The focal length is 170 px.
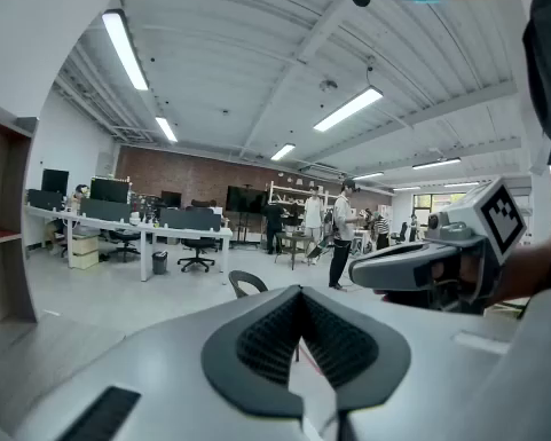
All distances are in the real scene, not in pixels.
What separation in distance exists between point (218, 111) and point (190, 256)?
3.000 m

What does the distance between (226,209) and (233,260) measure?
5.963 ft

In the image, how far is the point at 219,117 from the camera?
3144 mm

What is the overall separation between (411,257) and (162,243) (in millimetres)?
5026

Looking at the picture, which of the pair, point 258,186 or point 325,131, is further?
point 258,186

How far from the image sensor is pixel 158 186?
453.5cm

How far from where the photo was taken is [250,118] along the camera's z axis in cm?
309.4

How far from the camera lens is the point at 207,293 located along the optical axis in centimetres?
217.1

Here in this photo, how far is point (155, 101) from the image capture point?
2534mm

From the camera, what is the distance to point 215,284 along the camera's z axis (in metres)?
2.476

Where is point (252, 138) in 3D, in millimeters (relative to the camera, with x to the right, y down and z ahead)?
(-535, -1809, 3576)

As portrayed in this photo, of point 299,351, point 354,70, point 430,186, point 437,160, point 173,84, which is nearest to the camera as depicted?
point 299,351

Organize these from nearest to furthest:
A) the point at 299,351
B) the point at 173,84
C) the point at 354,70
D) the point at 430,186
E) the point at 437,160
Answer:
the point at 299,351, the point at 354,70, the point at 173,84, the point at 437,160, the point at 430,186

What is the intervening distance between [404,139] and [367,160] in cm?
158.3

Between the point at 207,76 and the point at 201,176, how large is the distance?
3.178m

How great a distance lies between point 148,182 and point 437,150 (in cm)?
737.4

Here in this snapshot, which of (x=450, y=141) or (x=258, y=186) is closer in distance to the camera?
(x=450, y=141)

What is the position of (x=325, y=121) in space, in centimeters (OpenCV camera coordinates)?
(69.4, -139.2, 214.4)

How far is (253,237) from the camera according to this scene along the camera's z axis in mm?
5506

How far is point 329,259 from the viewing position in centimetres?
440.6

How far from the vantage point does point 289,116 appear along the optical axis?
9.240 feet

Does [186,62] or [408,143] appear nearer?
[186,62]

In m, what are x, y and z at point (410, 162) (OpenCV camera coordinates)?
(3.433, -1.446, 3.490)
